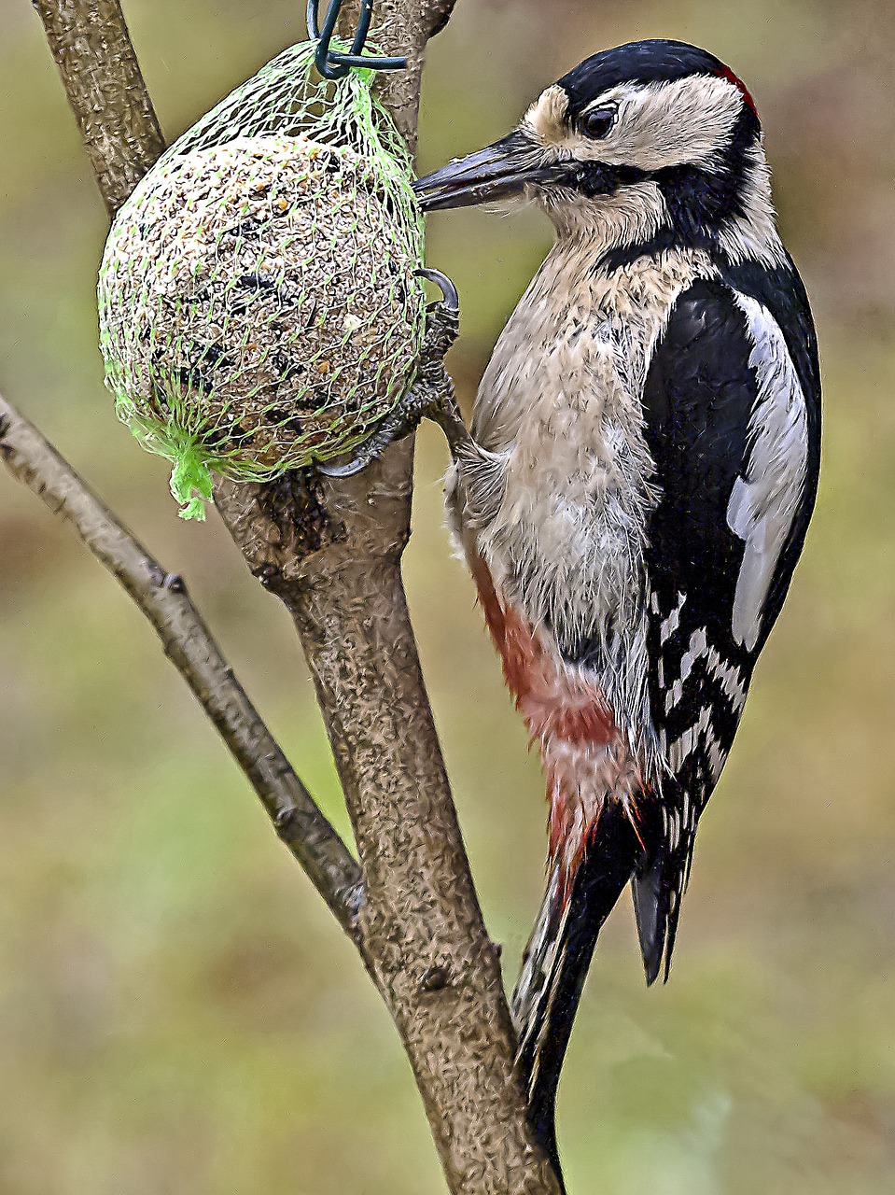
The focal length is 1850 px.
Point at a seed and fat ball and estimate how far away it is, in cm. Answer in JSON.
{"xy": [264, 284], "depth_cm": 34.4}
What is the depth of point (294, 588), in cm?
39.9
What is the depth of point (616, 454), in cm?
41.2
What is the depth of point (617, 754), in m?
0.44
